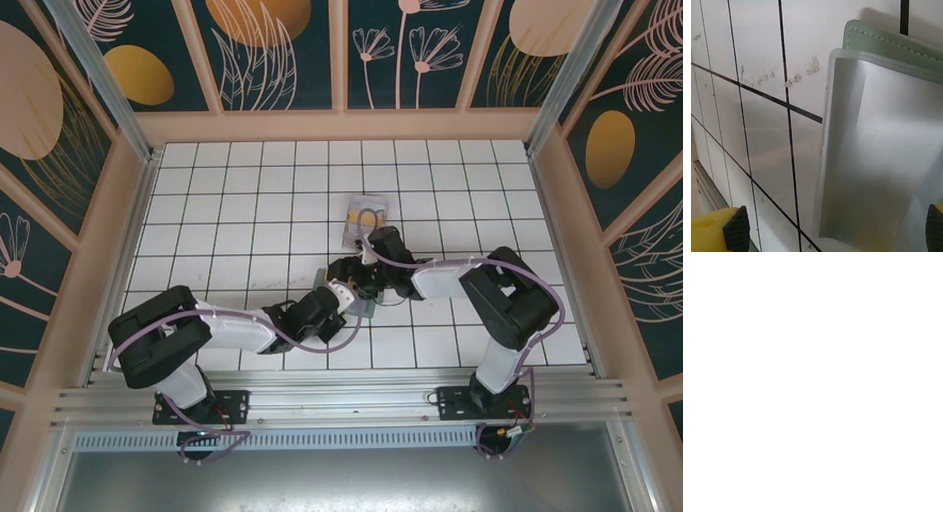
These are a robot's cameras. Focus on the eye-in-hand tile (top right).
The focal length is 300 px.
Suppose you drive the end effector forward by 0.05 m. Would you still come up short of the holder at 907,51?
No
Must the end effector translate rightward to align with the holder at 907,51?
Yes
